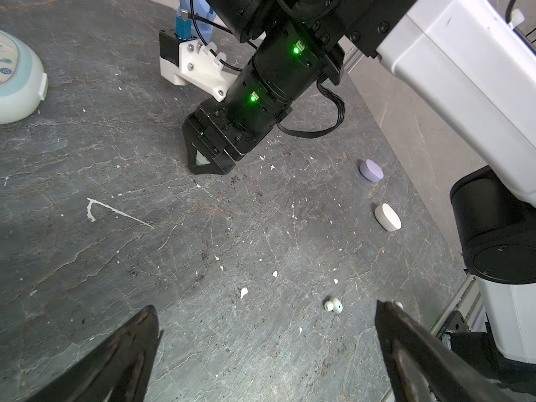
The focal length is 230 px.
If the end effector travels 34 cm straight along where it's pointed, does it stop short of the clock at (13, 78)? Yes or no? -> no
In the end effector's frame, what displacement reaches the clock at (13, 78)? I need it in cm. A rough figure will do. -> left by 25 cm, up by 8 cm, forward by 18 cm
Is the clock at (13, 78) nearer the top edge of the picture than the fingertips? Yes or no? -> yes
